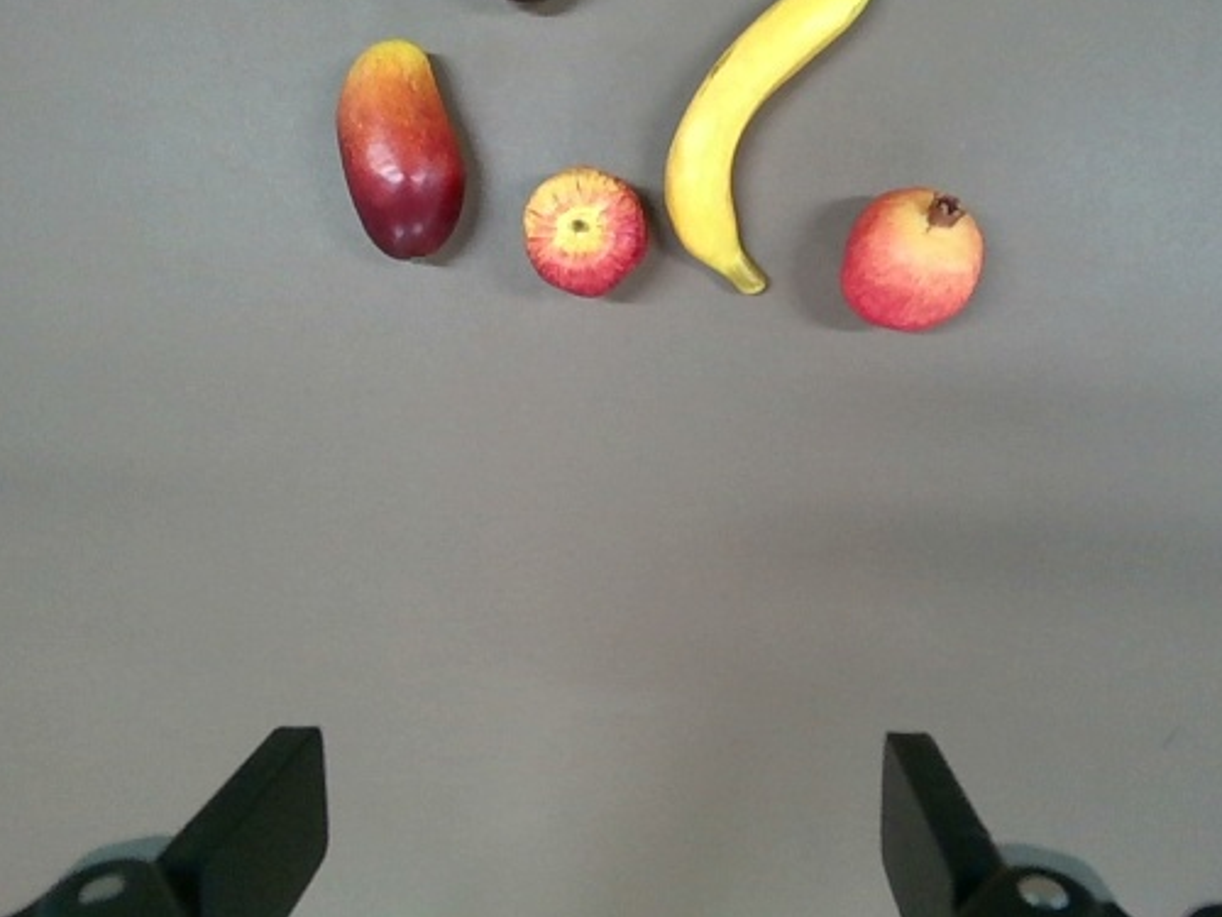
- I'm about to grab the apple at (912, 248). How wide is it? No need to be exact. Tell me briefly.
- The real width of the apple at (912, 248) is roughly 0.07 m.
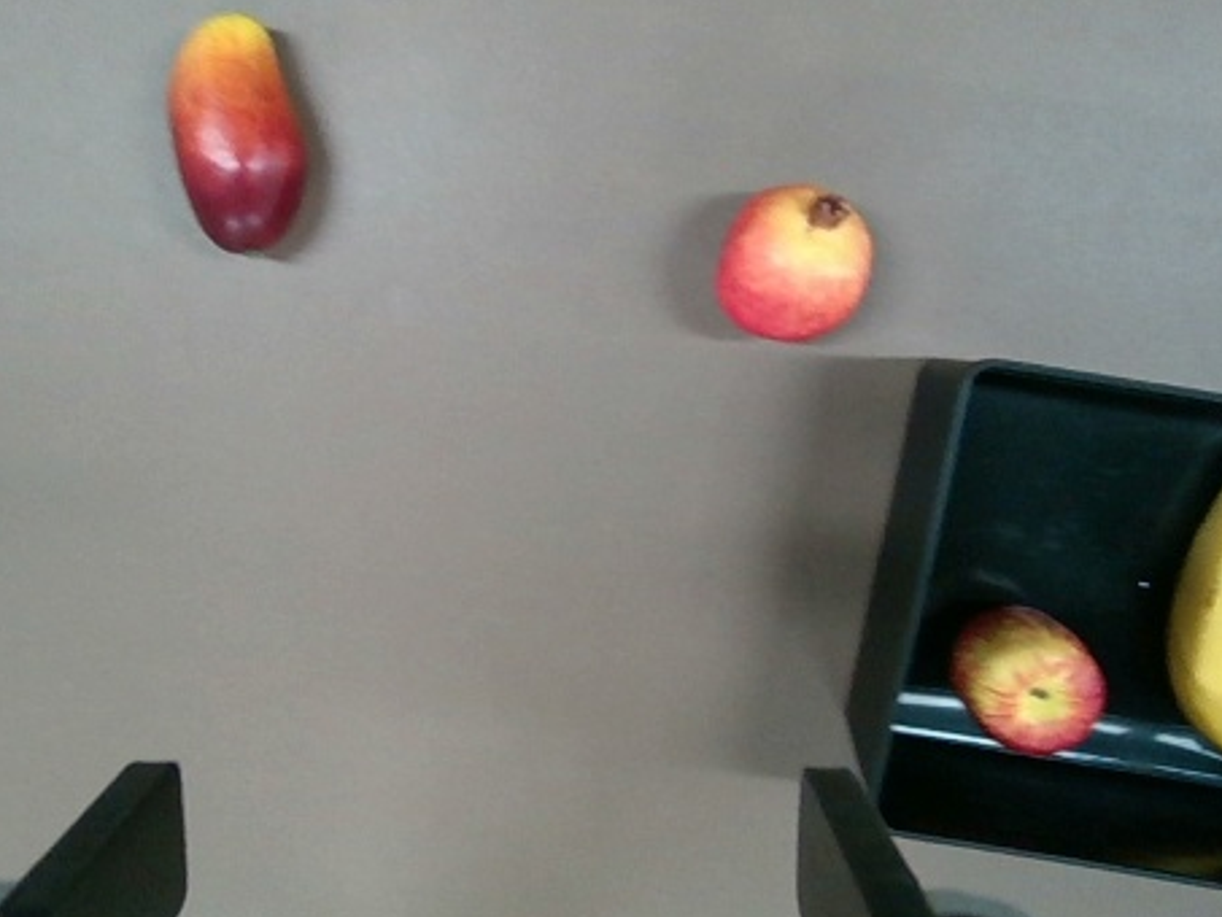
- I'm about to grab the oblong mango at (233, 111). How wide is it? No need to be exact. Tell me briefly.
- The real width of the oblong mango at (233, 111) is roughly 0.06 m.
